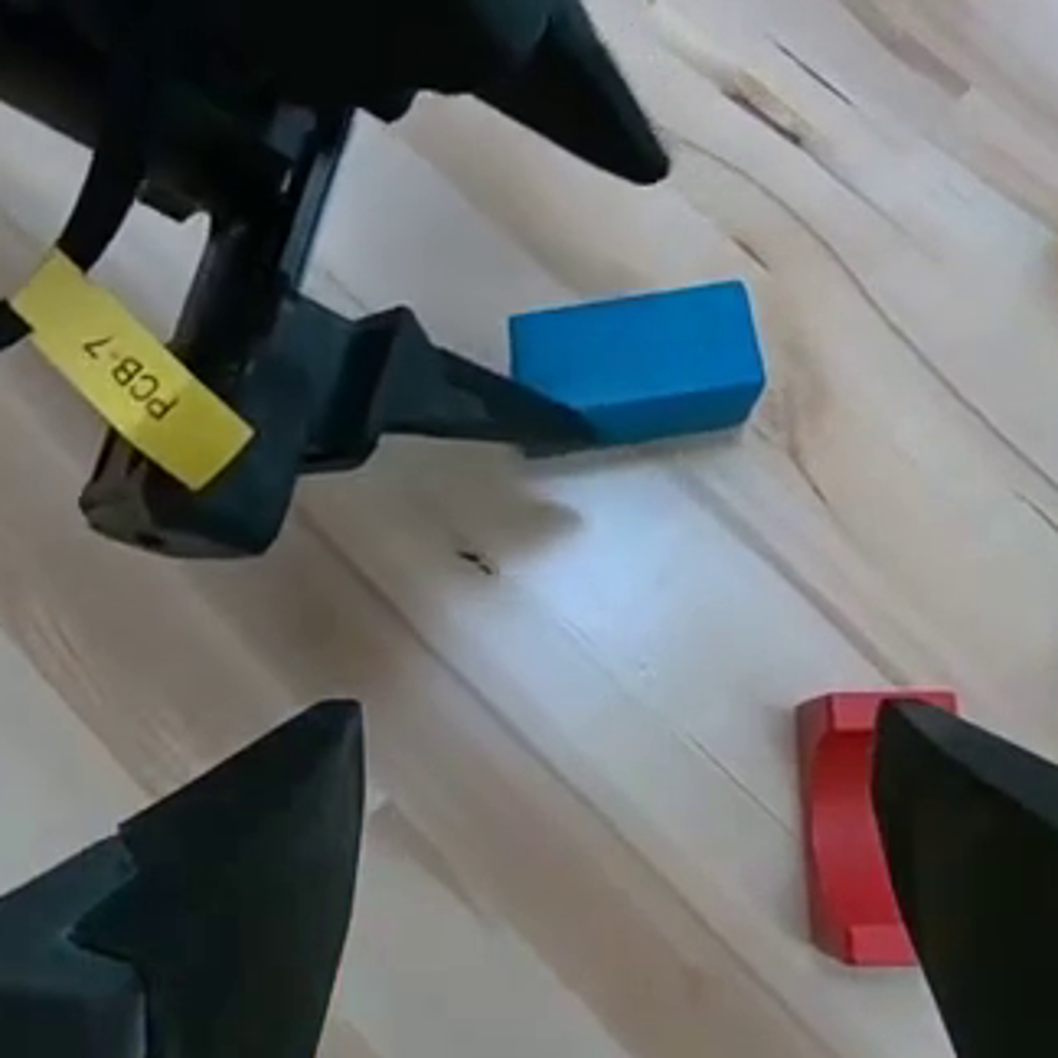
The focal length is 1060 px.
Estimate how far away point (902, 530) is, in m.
0.282
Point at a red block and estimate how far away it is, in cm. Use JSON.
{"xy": [860, 932], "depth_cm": 23.6}
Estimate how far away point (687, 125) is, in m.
0.309
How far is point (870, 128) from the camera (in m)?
0.308
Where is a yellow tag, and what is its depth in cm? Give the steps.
Pixel: (125, 370)
Endpoints: (95, 406), (158, 340)
Size in the image = √((158 - 95)² + (406 - 340)²) = 91 px
True size ≈ 1.5 cm
Distance = focal length × true size / size in the image = 1060 × 1.5 / 91 = 17.5 cm
